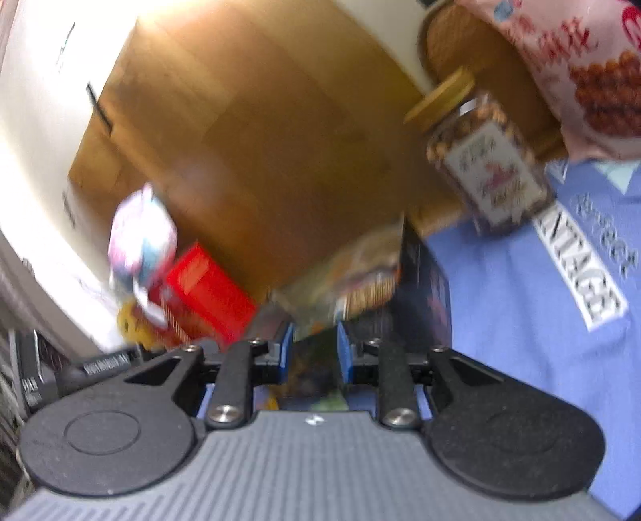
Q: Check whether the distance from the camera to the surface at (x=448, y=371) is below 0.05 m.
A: no
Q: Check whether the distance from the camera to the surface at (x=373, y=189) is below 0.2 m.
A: no
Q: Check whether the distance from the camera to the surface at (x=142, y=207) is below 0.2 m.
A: no
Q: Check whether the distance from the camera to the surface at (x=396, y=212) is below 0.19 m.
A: no
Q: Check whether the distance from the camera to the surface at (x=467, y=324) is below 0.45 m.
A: yes
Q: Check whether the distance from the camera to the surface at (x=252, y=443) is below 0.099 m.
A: yes
